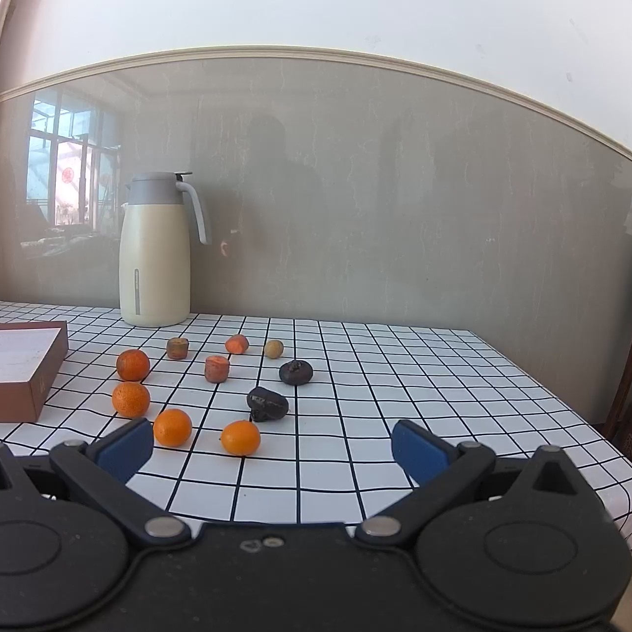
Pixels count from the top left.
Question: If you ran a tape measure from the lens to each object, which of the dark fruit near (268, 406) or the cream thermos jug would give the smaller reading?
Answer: the dark fruit

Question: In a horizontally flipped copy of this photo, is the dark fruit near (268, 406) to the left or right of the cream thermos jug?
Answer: left

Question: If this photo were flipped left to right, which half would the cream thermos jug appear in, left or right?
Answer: right

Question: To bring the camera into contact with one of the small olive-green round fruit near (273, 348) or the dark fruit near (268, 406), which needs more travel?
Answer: the small olive-green round fruit

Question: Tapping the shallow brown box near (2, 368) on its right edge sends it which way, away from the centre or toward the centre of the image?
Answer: away from the centre

